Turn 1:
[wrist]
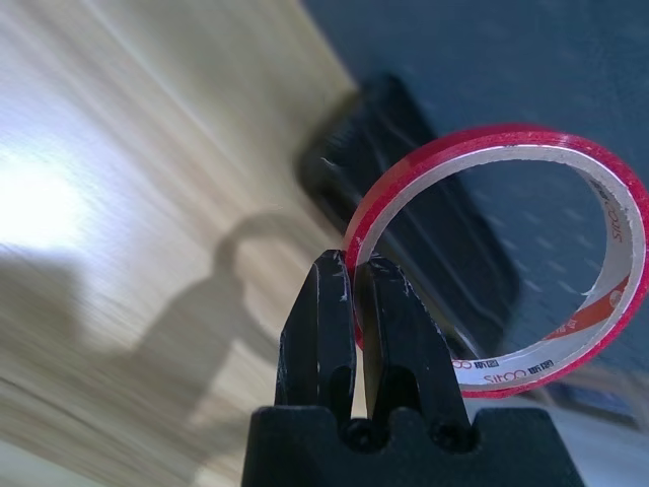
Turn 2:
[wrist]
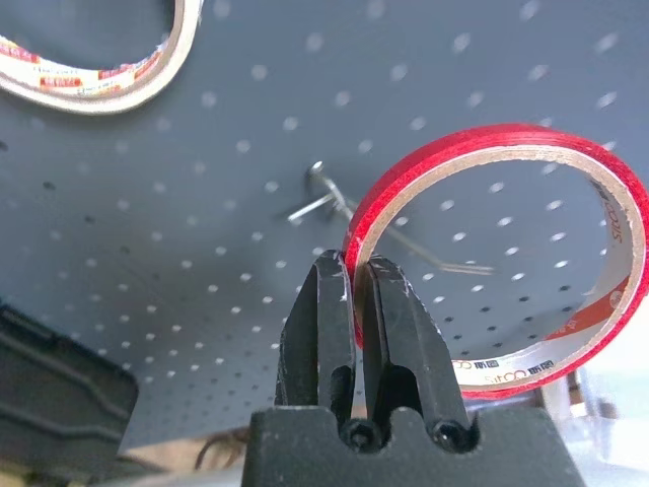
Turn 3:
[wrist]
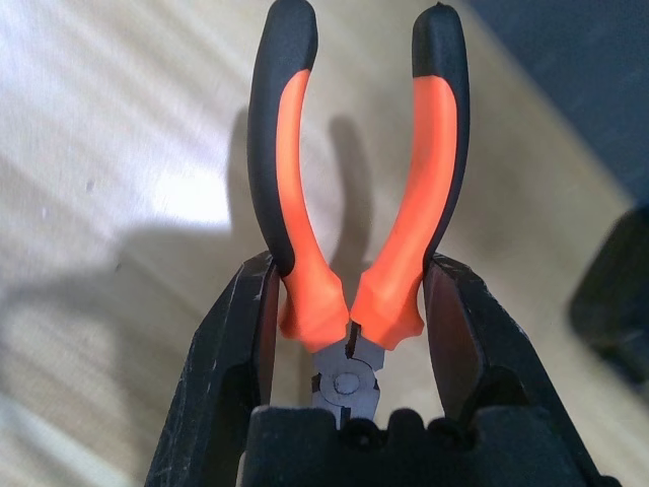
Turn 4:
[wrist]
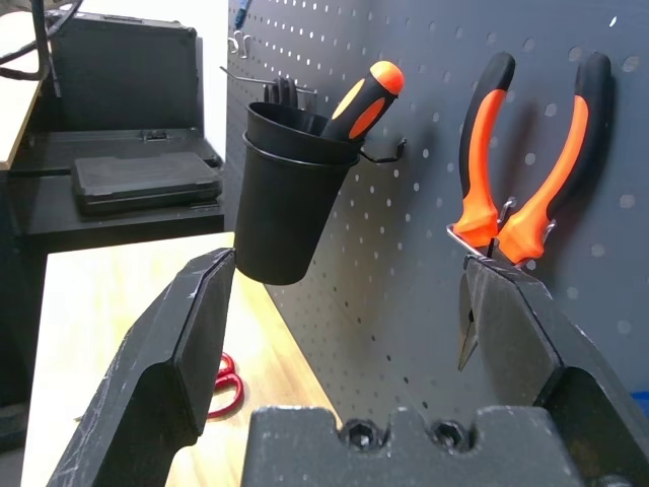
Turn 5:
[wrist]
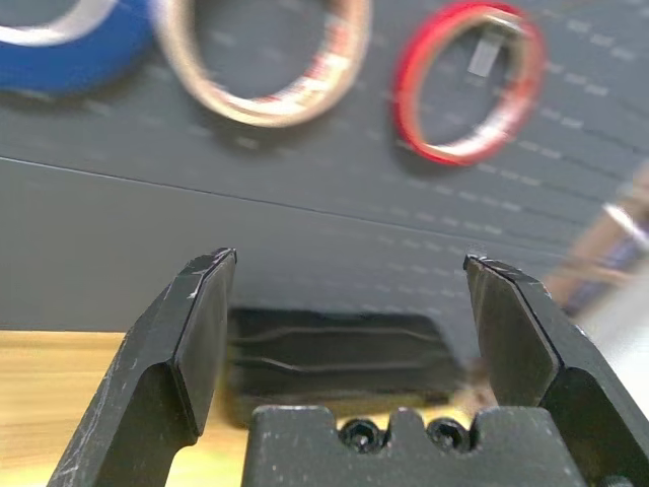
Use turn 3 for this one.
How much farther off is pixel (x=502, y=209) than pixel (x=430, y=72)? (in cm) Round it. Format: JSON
{"answer_cm": 9}
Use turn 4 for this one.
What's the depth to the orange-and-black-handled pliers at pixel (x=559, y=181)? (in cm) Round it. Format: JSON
{"answer_cm": 17}
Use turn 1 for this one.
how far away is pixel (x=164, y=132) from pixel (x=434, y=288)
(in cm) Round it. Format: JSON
{"answer_cm": 17}
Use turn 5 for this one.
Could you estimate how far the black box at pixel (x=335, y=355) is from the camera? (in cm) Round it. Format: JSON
{"answer_cm": 29}
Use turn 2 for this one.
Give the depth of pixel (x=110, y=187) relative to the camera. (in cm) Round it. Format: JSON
{"answer_cm": 20}
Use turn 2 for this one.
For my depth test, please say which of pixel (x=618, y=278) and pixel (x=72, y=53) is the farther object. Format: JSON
{"answer": "pixel (x=72, y=53)"}
